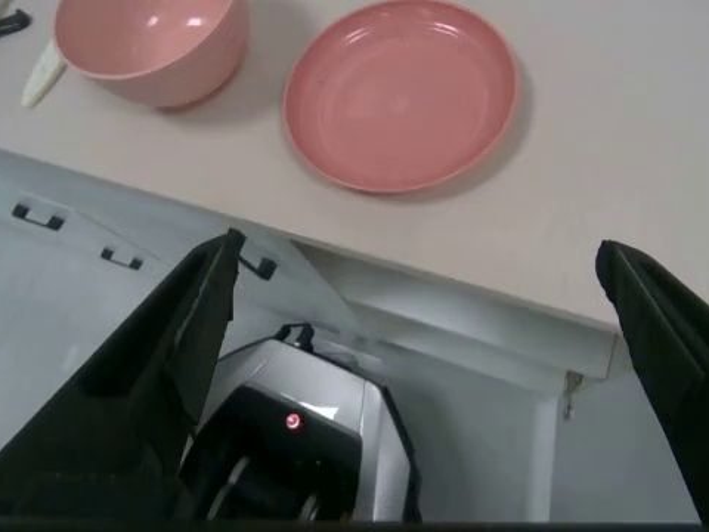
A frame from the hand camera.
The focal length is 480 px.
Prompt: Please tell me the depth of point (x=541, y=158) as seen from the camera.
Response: 34.5 centimetres

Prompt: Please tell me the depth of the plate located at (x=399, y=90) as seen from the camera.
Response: 38.3 centimetres

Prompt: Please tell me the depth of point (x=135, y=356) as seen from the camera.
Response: 8.4 centimetres

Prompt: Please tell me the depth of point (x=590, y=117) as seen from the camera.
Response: 35.2 centimetres

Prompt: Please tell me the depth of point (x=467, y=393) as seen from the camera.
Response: 101.0 centimetres

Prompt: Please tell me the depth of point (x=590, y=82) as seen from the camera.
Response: 36.4 centimetres

